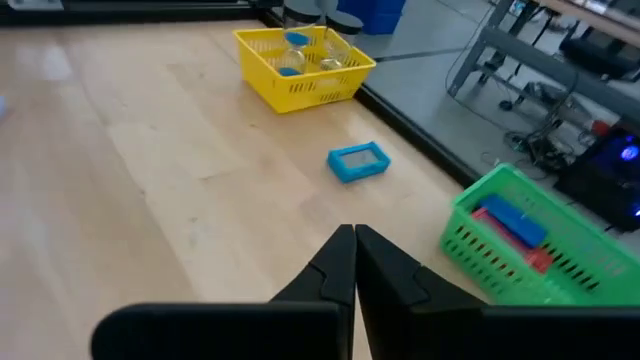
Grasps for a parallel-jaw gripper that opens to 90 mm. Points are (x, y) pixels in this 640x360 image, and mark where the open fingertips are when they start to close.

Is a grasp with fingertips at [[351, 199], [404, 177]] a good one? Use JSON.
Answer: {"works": false, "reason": "misses"}

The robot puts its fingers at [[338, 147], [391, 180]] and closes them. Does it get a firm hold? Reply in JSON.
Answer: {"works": true}

